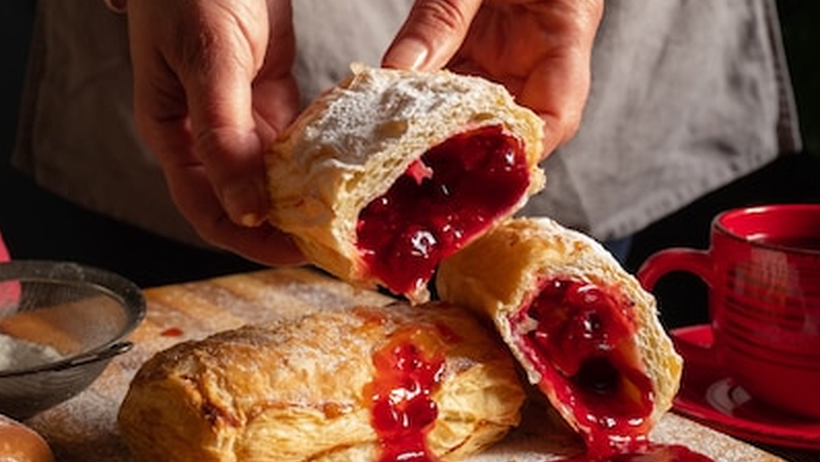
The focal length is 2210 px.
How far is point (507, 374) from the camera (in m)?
0.881
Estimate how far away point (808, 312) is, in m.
0.877
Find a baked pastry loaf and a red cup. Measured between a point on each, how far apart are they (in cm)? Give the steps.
Baked pastry loaf: at (308, 403), depth: about 83.4 cm
Red cup: at (816, 304), depth: about 87.4 cm
Offset across the image: about 20.4 cm
Depth offset = 87.4 - 83.4 = 4.0 cm
Distance = sqrt(offset across the image^2 + depth offset^2) = sqrt(20.4^2 + 4.0^2) = 20.8 cm
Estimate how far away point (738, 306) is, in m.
0.903
